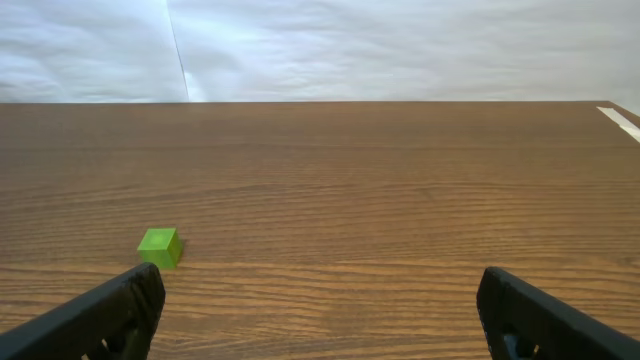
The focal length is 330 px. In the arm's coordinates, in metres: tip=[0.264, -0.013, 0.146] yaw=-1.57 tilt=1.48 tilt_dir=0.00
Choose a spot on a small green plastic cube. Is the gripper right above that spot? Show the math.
Small green plastic cube: pixel (161, 244)
Where the gripper would land: below the image
Error right in the image ~ -0.143 m
Error up in the image ~ 0.143 m
Image right, in the arm's axes = (cos(yaw), sin(yaw)) = (cos(-1.57), sin(-1.57)) = (0.001, -1.000)
Image up, in the arm's axes = (-sin(yaw), cos(yaw)) = (1.000, 0.001)
Move = error right * image right + error up * image up = -0.143 * (0.001, -1.000) + 0.143 * (1.000, 0.001) = (0.143, 0.143) m
Goal = tip + move = (0.264, -0.013) + (0.143, 0.143) = (0.407, 0.130) m
Distance to move = sqrt(0.143**2 + 0.143**2) = 0.202 m
Lined up (within 0.02 m)? 0.202 >= 0.02, so no
